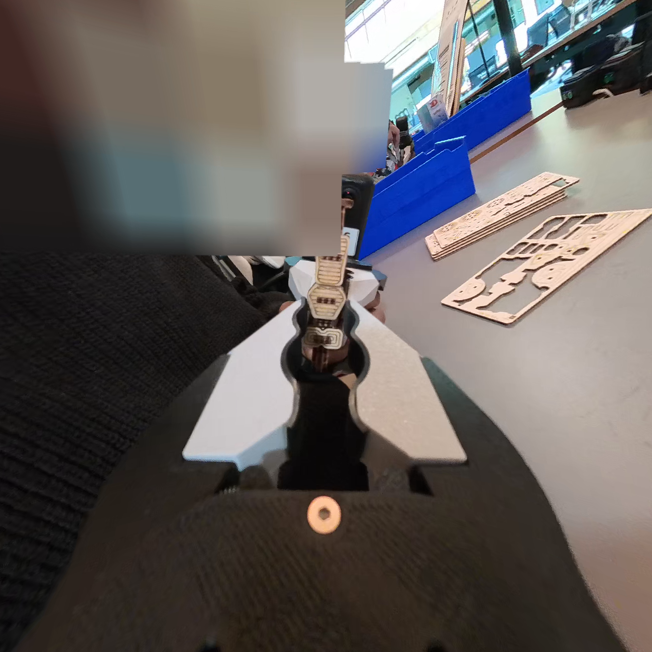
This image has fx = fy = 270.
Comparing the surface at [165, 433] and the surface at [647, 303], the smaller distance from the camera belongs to the surface at [165, 433].
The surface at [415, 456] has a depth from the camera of 2.5 in.
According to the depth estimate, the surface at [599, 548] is 4.4 in from the camera.
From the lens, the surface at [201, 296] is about 8.8 in away.
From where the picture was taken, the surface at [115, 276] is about 6.1 in away.
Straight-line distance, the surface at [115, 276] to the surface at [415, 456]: 7.0 in.
